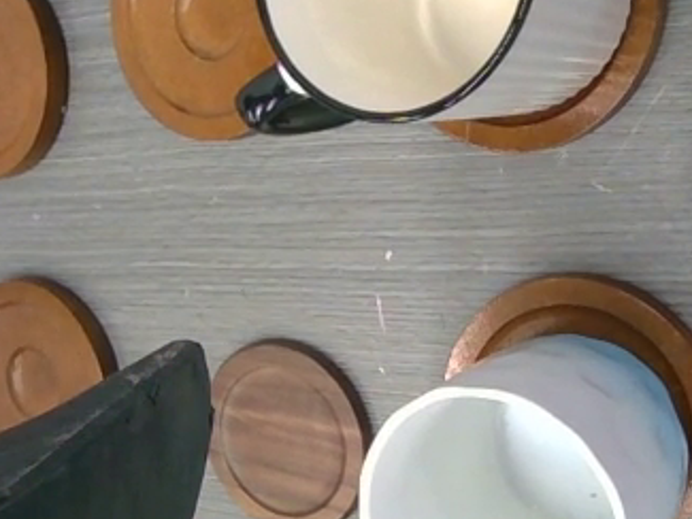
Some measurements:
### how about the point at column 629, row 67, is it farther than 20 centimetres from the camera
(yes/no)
yes

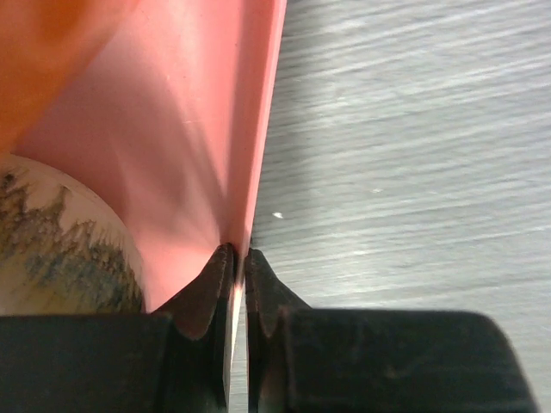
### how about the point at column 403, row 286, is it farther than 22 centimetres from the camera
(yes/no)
no

